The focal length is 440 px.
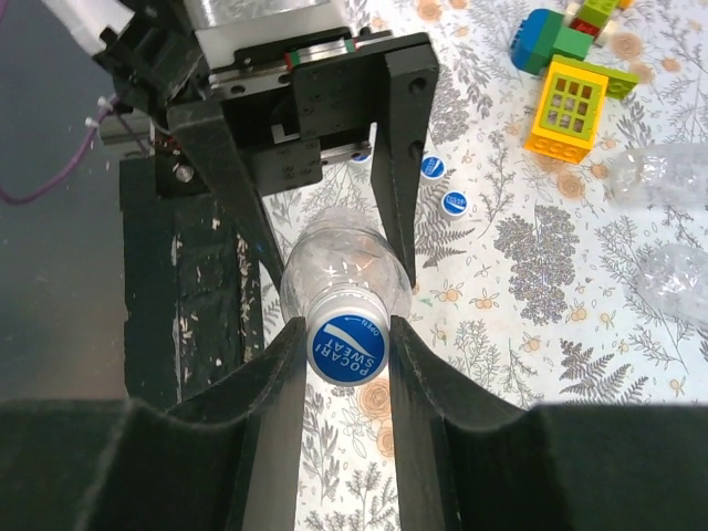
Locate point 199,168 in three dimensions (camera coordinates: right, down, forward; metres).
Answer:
(-0.065, -0.043, 0.182)

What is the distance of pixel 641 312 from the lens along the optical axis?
43.9 centimetres

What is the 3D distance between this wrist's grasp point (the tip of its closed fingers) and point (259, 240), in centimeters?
8.3

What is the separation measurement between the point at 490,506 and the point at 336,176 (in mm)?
458

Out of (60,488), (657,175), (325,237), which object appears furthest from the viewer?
(657,175)

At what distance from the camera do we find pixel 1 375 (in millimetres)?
439

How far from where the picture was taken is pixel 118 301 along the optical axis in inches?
17.92

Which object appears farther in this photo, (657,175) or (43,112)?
(43,112)

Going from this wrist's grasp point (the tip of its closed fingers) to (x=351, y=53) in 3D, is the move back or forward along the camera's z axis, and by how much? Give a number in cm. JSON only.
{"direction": "forward", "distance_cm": 2.6}

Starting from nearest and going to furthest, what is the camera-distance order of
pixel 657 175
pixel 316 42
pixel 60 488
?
pixel 60 488 → pixel 316 42 → pixel 657 175

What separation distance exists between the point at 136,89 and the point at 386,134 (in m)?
0.30

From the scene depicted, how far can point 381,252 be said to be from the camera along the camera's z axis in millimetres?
197

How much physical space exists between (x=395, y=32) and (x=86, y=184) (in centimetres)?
40.8

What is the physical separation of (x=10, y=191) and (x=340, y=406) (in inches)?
17.43

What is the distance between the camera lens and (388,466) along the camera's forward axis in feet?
1.34

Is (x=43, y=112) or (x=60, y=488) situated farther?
(x=43, y=112)

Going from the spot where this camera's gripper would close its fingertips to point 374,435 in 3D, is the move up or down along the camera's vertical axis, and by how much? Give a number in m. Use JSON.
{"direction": "down", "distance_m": 0.139}

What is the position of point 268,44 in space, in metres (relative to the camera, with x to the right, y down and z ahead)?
(-0.034, -0.090, 0.172)

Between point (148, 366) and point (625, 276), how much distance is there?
50.0 centimetres

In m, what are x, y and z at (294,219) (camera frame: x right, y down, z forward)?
(-0.065, -0.055, 0.472)

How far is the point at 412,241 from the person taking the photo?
9.02 inches

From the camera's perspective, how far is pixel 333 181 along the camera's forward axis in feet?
1.58

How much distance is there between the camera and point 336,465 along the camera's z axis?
1.346ft

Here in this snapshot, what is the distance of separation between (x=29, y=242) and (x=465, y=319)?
1.570 feet

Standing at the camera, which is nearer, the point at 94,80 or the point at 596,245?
the point at 596,245

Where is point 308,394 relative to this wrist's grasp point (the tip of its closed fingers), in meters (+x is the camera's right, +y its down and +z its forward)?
(-0.044, 0.103, 0.278)

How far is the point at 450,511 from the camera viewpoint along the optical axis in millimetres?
62
